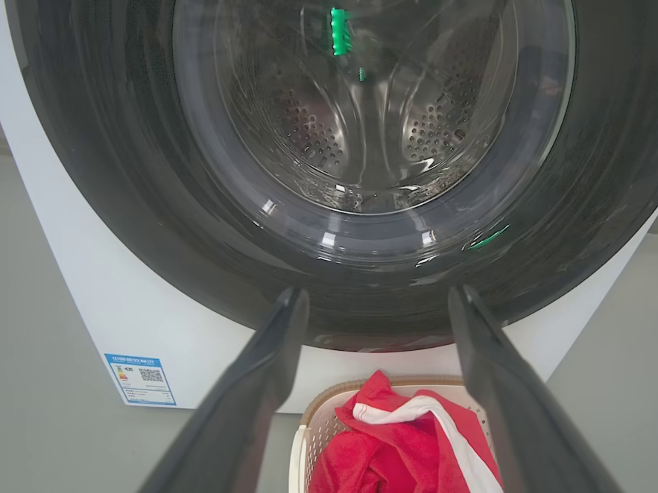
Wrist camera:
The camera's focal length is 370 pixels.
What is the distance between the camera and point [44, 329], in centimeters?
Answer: 66.0 centimeters
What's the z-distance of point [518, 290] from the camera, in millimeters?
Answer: 316 millimeters
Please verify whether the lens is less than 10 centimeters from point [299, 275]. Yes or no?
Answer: No
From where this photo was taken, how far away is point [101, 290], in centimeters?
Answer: 40.5 centimeters
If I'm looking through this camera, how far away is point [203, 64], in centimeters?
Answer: 28.4 centimeters
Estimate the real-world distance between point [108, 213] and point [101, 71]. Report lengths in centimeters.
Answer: 10.7 centimeters
